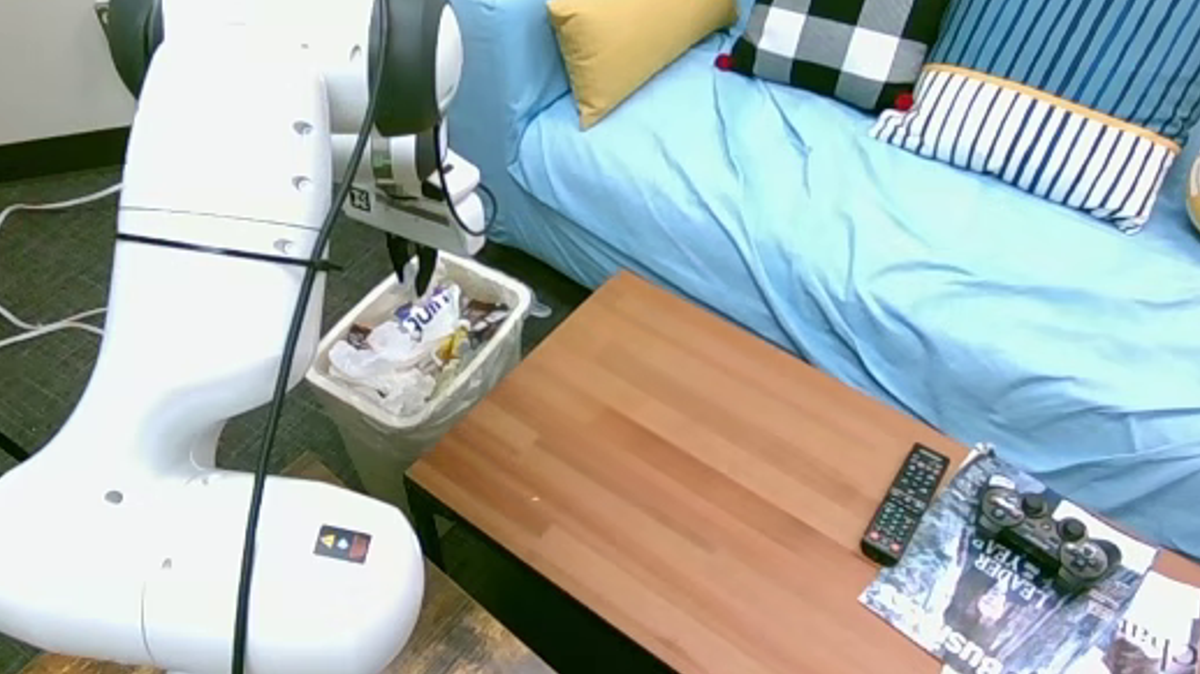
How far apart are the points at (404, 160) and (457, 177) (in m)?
0.13
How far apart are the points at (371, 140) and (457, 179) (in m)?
0.15
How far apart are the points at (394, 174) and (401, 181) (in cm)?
1.6
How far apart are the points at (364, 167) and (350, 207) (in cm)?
22.6
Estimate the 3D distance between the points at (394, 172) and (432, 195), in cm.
10.9
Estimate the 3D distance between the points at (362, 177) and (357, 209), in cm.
20.6
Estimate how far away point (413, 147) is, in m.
0.95
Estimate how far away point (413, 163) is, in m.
0.96
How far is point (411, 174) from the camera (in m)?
0.97
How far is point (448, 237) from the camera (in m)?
1.12
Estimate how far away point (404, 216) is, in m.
1.14
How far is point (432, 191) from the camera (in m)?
1.07
